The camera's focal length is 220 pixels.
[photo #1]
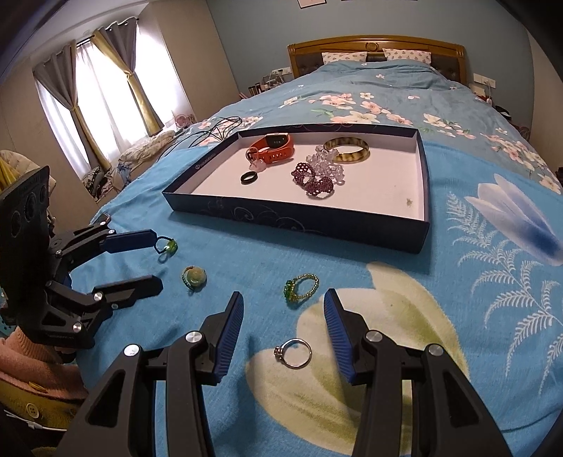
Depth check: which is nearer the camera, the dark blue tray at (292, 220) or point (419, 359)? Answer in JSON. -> {"estimate": "point (419, 359)"}
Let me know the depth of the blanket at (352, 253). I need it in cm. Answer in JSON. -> {"estimate_cm": 15.4}
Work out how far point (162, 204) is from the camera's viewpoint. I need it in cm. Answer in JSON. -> {"estimate_cm": 29.5}
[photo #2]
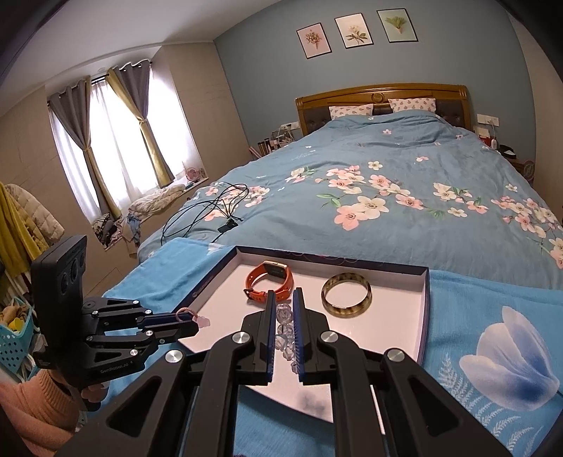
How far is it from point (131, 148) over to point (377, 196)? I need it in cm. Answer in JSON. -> {"estimate_cm": 258.1}
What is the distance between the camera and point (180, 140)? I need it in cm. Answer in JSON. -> {"estimate_cm": 223.5}
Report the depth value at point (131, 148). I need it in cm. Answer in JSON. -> {"estimate_cm": 185.1}
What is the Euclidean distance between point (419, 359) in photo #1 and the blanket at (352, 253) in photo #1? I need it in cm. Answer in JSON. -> {"estimate_cm": 9.8}
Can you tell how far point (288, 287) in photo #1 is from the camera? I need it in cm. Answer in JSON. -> {"estimate_cm": 13.8}
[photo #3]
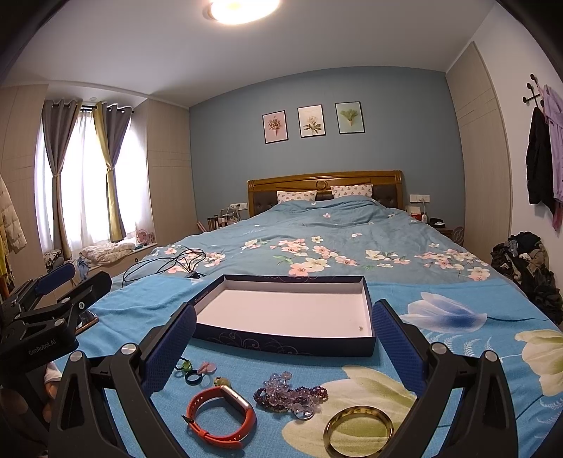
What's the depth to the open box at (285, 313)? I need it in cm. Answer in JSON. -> {"estimate_cm": 34.6}
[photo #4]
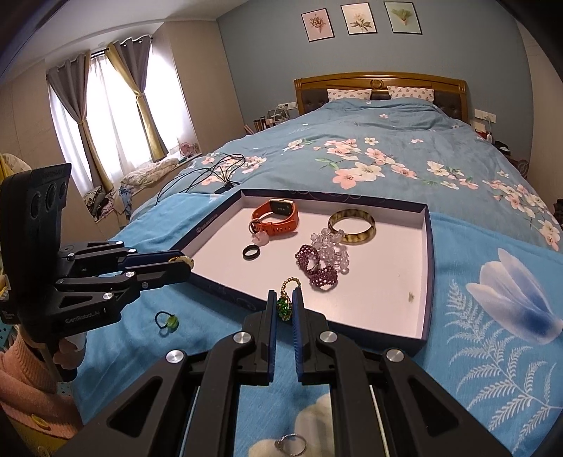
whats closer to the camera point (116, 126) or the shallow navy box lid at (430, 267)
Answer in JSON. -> {"estimate": "shallow navy box lid at (430, 267)"}
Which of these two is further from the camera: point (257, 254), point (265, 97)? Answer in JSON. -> {"estimate": "point (265, 97)"}
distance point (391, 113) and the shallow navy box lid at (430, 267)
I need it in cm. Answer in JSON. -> {"estimate_cm": 165.3}
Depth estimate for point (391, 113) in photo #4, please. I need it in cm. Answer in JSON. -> {"estimate_cm": 127.5}
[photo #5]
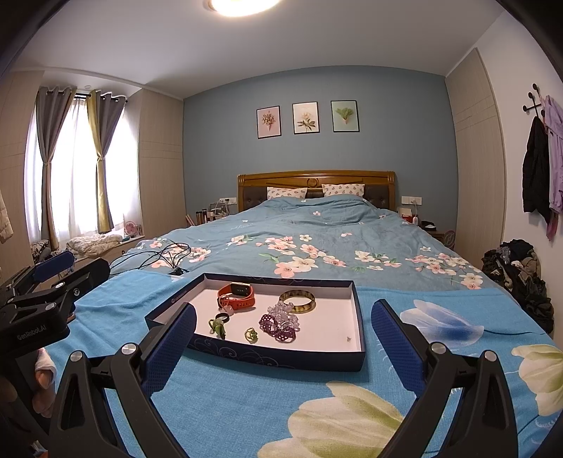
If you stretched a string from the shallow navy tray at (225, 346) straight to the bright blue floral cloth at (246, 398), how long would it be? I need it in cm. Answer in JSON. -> {"estimate_cm": 6.9}
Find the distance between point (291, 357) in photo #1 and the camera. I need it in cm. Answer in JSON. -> {"estimate_cm": 11.6}
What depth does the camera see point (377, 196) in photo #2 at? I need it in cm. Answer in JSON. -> {"estimate_cm": 54.1}
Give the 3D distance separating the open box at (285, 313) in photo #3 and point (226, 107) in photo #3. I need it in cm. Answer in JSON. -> {"estimate_cm": 298.5}
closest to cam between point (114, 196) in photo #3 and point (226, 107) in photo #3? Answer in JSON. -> {"estimate": "point (114, 196) in photo #3"}
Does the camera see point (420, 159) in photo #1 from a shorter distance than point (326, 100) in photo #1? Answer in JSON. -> {"estimate": true}
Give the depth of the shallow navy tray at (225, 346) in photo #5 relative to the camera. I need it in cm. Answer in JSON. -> {"estimate_cm": 22.6}
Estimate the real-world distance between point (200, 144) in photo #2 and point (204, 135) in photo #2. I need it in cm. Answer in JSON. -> {"estimate_cm": 13.5}
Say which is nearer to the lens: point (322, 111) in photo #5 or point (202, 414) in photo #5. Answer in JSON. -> {"estimate": "point (202, 414) in photo #5"}
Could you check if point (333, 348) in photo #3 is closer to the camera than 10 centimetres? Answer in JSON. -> {"estimate": false}
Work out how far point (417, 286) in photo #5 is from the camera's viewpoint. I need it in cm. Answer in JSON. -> {"estimate_cm": 52.8}
